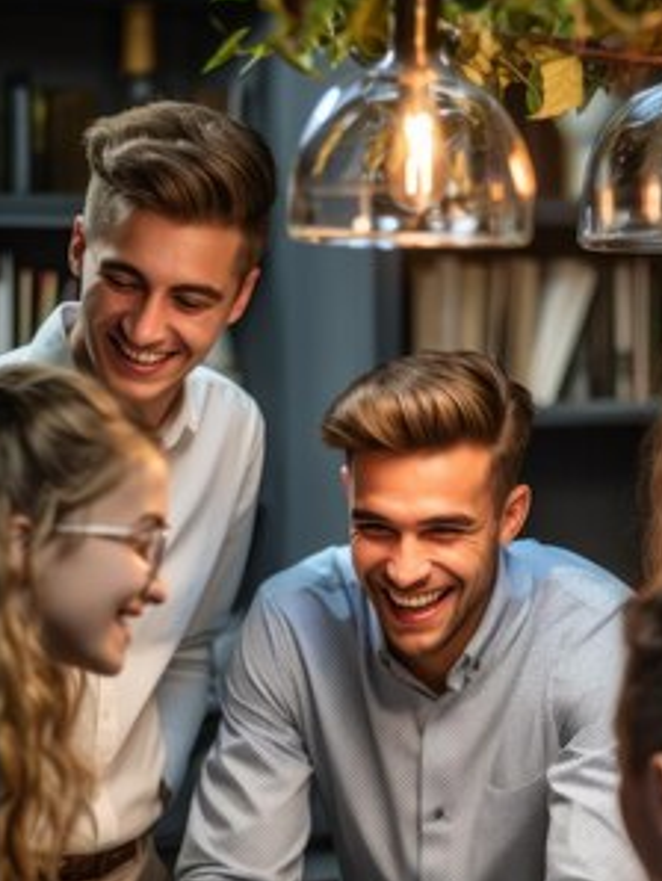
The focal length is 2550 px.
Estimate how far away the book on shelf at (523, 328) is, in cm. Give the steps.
Edges: (526, 255), (520, 382)
Real size ≈ 25.2 cm
Apparent size = √((526 - 520)² + (382 - 255)²) = 127 px
Distance = focal length · real size / apparent size = 2550 · 25.2 / 127 = 506.0 cm
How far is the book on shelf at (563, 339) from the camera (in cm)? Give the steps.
Edges: (576, 258), (539, 407)
Real size ≈ 30.5 cm
Apparent size = √((576 - 539)² + (407 - 258)²) = 154 px
Distance = focal length · real size / apparent size = 2550 · 30.5 / 154 = 505.0 cm
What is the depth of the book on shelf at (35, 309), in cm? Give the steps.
Edges: (29, 266), (24, 343)
Real size ≈ 14.1 cm
Apparent size = √((29 - 24)² + (343 - 266)²) = 77 px
Distance = focal length · real size / apparent size = 2550 · 14.1 / 77 = 466.9 cm
